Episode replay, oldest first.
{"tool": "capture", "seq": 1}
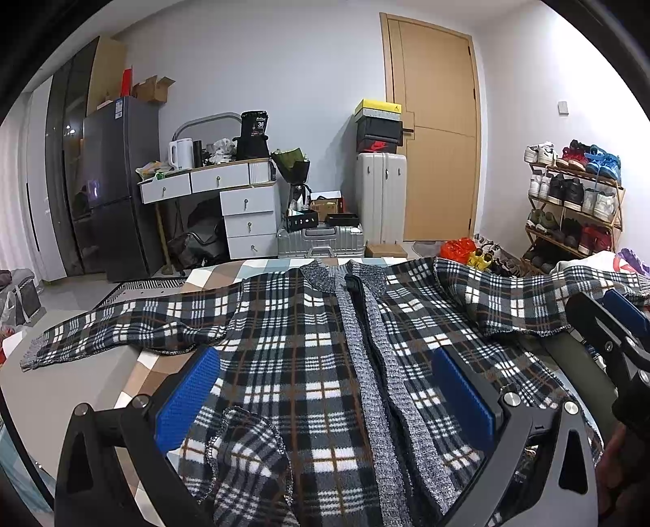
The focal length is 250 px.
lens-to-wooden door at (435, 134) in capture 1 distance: 1.55 m
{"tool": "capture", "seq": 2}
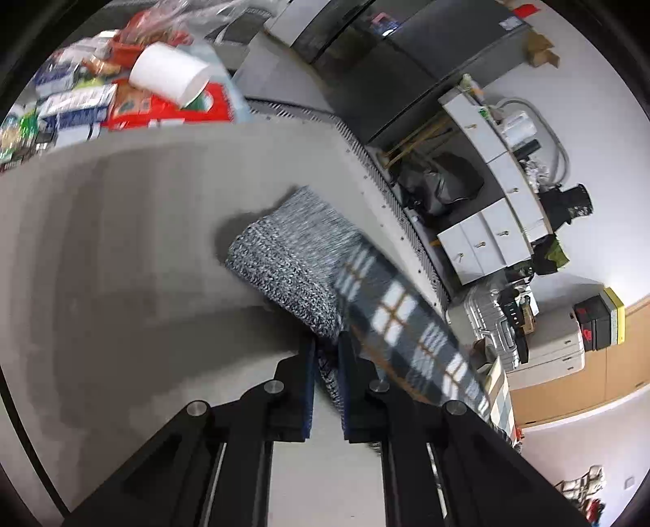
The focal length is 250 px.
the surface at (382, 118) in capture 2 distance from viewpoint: 1.13 m
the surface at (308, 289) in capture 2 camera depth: 0.14 m
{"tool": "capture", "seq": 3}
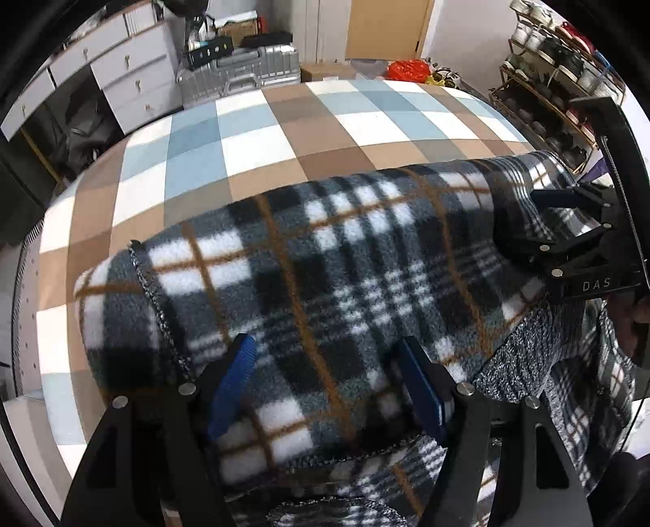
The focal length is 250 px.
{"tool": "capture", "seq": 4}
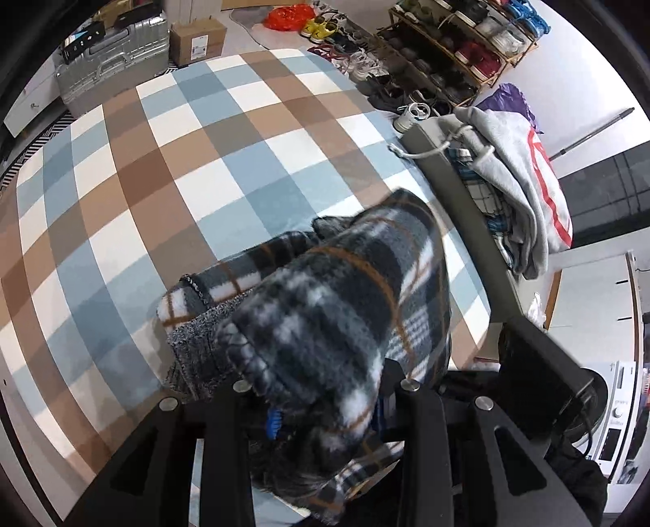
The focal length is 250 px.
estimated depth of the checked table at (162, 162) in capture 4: 0.26 m
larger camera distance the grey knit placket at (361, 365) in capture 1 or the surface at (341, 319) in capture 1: the surface at (341, 319) in capture 1
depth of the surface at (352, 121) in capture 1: 1.49 m
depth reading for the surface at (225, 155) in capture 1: 1.23 m
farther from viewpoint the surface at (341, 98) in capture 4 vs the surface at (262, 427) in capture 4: the surface at (341, 98) in capture 4
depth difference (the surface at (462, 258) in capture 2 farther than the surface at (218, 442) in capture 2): 1.10 m
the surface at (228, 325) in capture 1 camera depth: 0.36 m
